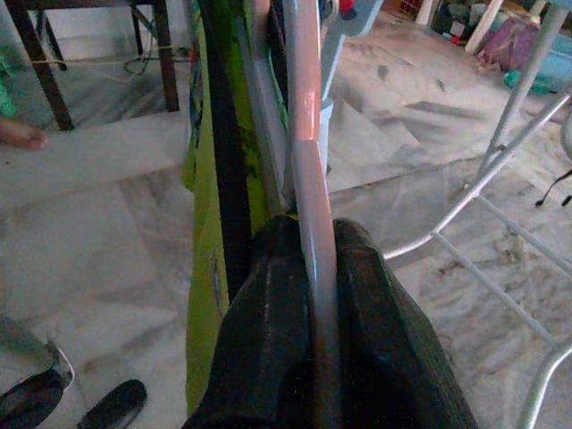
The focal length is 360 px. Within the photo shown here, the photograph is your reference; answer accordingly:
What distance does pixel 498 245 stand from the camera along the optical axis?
1055 millimetres

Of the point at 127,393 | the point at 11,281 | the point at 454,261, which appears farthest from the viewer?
the point at 454,261

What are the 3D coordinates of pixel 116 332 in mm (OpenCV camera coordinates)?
(-366, 264, 778)

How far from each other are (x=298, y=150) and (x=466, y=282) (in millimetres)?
1023

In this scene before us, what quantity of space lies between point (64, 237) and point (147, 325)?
338 mm

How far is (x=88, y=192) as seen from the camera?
1.01 meters

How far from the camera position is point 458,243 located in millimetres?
1041

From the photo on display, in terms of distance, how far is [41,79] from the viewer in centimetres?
107.5

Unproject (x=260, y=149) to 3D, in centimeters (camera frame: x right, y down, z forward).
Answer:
(-0.8, -1.9, 11.0)

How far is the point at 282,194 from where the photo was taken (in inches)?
3.33

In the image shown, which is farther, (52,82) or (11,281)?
(52,82)

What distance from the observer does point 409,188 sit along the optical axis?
1.18 meters

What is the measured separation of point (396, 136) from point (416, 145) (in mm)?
82

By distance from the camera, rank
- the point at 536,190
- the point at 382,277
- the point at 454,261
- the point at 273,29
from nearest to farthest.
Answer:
1. the point at 382,277
2. the point at 273,29
3. the point at 454,261
4. the point at 536,190

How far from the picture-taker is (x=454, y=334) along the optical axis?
2.820 feet

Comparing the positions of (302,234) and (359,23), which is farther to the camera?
(359,23)

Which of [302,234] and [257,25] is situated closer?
[302,234]

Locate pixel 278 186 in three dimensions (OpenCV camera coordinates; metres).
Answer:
(-0.002, -0.006, 0.089)

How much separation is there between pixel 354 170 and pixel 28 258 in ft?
3.10

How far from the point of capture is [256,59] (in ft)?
0.35

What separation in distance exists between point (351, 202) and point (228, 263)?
103.5 cm

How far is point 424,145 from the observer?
1.34 meters

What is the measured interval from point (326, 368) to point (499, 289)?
0.87 metres
